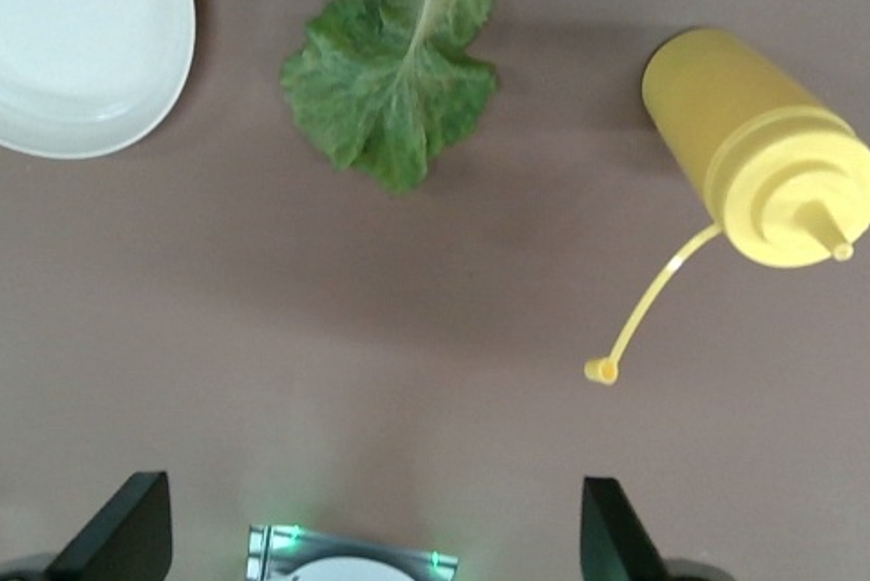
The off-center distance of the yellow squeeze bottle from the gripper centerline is 5.9 inches to the right.
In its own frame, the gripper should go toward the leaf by 0.6 inches to the left and 4.8 inches up.
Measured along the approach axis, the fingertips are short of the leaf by 10.5 inches.
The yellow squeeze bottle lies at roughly 10.6 inches from the camera.
